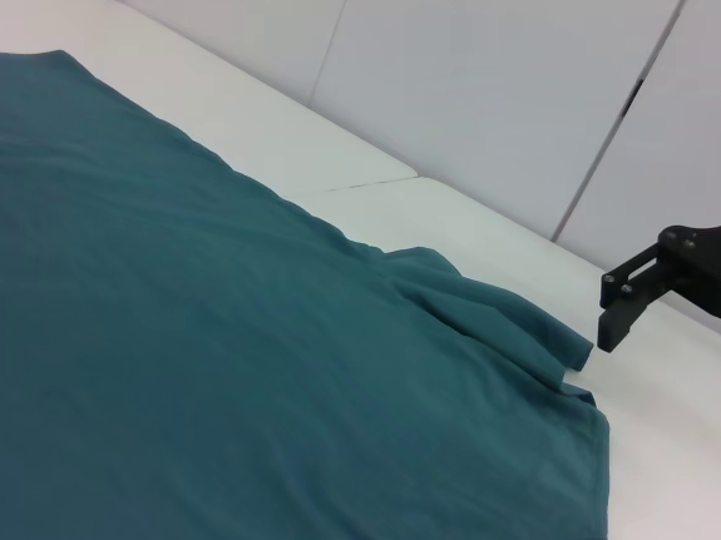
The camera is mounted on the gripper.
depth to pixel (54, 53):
0.80 m
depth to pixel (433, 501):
0.39 m
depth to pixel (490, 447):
0.46 m
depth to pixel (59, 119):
0.65 m
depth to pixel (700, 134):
0.80 m
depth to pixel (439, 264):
0.67 m
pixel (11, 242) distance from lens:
0.45 m
